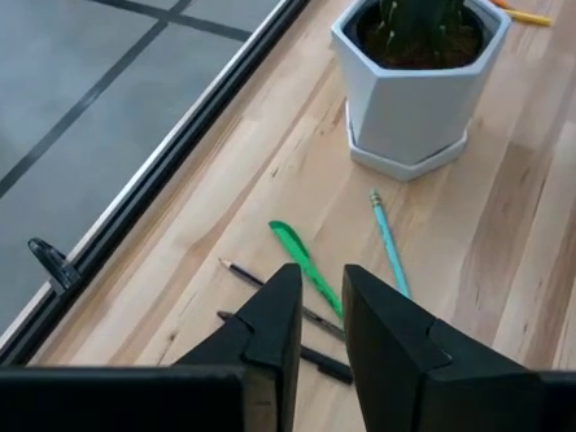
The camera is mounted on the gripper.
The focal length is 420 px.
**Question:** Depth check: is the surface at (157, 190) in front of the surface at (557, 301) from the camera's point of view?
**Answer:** No.

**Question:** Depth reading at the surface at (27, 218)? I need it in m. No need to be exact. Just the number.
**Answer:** 1.61

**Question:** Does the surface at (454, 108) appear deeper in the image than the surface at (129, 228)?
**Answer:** No.

